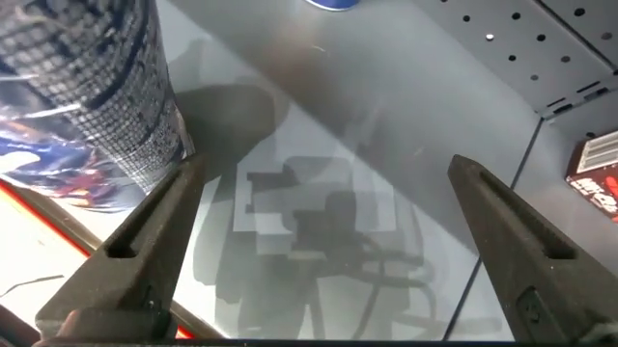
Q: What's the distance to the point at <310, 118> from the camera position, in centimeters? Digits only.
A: 21.4
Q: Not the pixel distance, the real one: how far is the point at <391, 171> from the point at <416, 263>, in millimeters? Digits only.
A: 67
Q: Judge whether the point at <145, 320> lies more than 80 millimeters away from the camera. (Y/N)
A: N
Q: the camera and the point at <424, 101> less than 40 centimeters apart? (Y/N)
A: Y
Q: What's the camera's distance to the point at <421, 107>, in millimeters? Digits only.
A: 234
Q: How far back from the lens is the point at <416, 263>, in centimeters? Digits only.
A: 21.9
